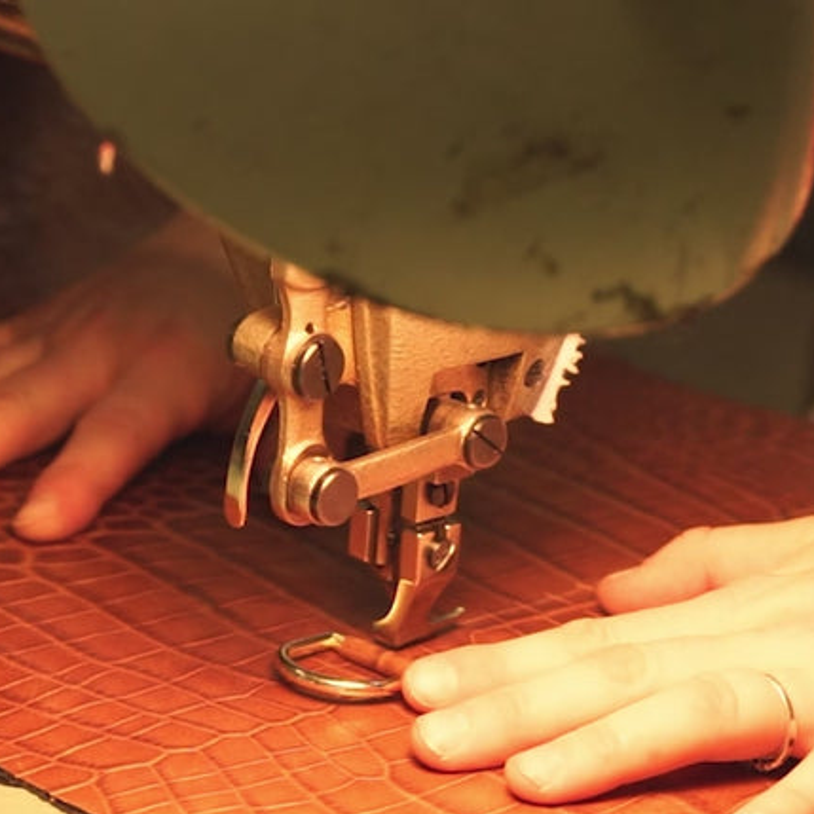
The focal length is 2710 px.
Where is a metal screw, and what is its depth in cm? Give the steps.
Location: (319, 367)
Opposite edges: (310, 397), (329, 334)
Apparent size = sqrt((329 - 310)**2 + (397 - 334)**2) = 66 px
Actual size ~ 1.3 cm
Depth = focal length * actual size / apparent size = 2710 * 1.3 / 66 = 53.4 cm
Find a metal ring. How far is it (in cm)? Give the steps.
Location: (329, 680)
Opposite edges: (276, 653), (397, 695)
Apparent size = sqrt((397 - 276)**2 + (695 - 653)**2) = 128 px
Actual size ~ 2.7 cm
Depth = focal length * actual size / apparent size = 2710 * 2.7 / 128 = 57.2 cm
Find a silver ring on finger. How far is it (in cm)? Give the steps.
Location: (788, 733)
Opposite edges: (773, 771), (784, 685)
Apparent size = sqrt((784 - 773)**2 + (771 - 685)**2) = 87 px
Actual size ~ 1.8 cm
Depth = focal length * actual size / apparent size = 2710 * 1.8 / 87 = 56.1 cm
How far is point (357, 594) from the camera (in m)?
0.62
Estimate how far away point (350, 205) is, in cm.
40.8
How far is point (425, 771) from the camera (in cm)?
55.1
